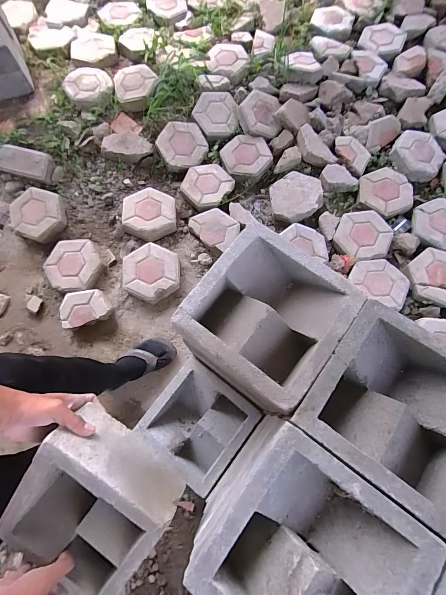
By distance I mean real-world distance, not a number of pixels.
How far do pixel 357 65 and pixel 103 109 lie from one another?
3.895 ft

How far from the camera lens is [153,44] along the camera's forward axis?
4.481 ft

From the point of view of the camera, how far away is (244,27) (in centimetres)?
154.9

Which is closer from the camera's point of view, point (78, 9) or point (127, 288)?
point (127, 288)

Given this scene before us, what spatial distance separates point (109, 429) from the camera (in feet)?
1.536

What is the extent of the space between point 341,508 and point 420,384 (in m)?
0.194

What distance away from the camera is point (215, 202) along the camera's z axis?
1237 mm

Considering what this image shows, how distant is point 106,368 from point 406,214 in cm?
123.9

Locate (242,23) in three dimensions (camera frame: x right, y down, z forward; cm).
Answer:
(10.0, -138.4, 156.4)

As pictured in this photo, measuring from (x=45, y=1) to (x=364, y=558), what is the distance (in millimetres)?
2328

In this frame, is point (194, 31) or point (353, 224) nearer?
point (353, 224)

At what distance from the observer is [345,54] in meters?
1.496

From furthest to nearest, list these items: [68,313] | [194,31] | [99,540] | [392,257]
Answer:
[194,31] > [392,257] > [68,313] > [99,540]

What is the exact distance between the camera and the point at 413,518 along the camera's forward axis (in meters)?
0.330

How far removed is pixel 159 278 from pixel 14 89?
104.5 centimetres

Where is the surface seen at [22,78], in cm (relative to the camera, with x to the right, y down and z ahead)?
(-82.4, -89.7, 127.2)

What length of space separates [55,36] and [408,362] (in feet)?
6.256

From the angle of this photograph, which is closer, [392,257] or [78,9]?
[392,257]

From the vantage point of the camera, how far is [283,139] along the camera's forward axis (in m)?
1.337

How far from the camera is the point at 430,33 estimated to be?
5.056ft

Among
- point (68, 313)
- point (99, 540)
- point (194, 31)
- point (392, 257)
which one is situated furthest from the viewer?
point (194, 31)

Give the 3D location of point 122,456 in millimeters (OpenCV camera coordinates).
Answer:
(-144, 227, 444)

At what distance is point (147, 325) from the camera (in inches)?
44.30
